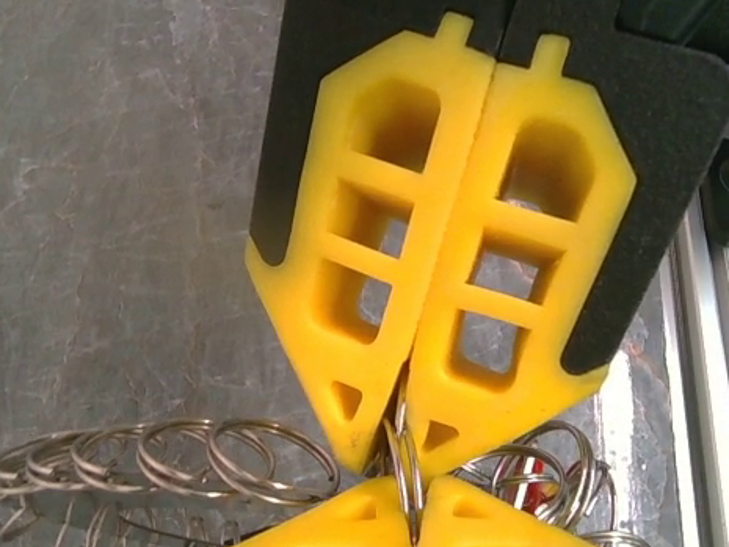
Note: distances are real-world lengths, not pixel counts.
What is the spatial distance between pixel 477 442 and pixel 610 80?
51mm

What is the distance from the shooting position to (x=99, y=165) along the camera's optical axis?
0.335 m

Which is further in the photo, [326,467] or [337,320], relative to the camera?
[326,467]

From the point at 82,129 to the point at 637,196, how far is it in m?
0.339

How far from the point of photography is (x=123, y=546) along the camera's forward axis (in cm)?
24.6

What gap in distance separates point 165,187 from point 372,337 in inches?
10.41

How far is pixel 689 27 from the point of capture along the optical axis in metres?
0.066

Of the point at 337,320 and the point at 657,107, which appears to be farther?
the point at 337,320

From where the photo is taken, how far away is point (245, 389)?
0.906 ft

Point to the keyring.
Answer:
(146,458)

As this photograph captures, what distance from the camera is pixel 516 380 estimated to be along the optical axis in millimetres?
82

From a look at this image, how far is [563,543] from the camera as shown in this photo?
0.069 metres

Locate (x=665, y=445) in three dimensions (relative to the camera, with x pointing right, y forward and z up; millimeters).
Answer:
(132, 261, -76)

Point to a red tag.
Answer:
[538,489]

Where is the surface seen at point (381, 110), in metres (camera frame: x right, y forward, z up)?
(0.002, 0.082, 0.022)

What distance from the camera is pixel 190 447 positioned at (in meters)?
0.265

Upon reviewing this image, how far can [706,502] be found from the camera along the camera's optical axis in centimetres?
25.1

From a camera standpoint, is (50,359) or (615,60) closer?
(615,60)

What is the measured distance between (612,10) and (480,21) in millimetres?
15
